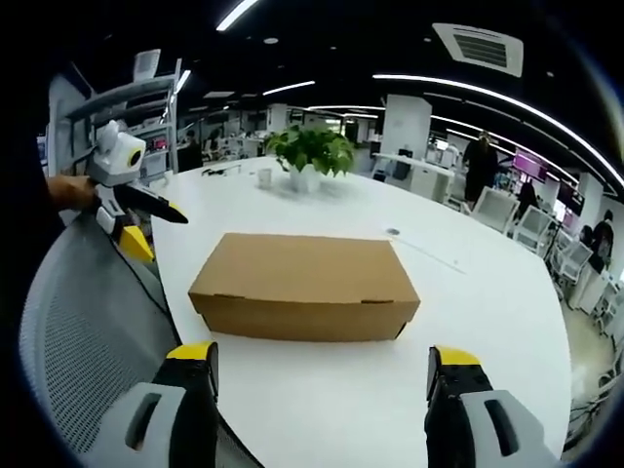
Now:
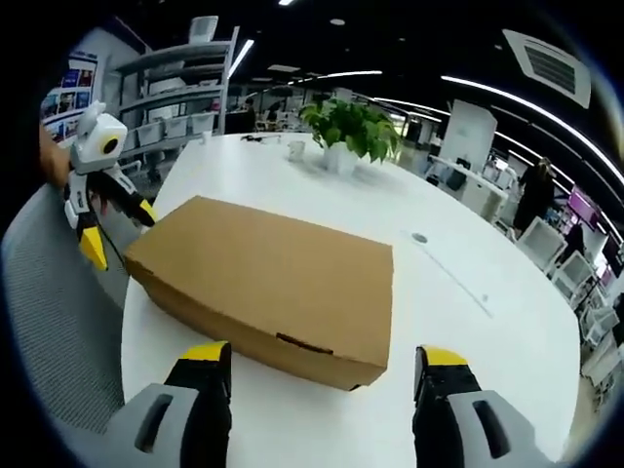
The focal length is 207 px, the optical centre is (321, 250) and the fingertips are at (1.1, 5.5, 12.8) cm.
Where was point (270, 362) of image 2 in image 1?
[325, 337]
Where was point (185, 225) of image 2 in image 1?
[230, 258]
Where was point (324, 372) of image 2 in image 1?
[381, 324]
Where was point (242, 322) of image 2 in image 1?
[321, 303]
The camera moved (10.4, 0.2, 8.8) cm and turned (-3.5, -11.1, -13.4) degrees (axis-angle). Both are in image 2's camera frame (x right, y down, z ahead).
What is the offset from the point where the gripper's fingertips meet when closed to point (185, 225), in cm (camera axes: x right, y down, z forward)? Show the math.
Same point in image 1: (230, 258)
Lens distortion: too large to triangulate
Depth by eye ≈ 21.2 cm
Right of the camera ≈ -16.6 cm
Down from the camera ≈ -3.0 cm
Offset = (right, down, depth) - fingertips = (-16.6, -3.0, 21.2) - (1.1, 5.5, 12.8) = (-17.7, -8.5, 8.4) cm
Would the fingertips close on that exact spot? no
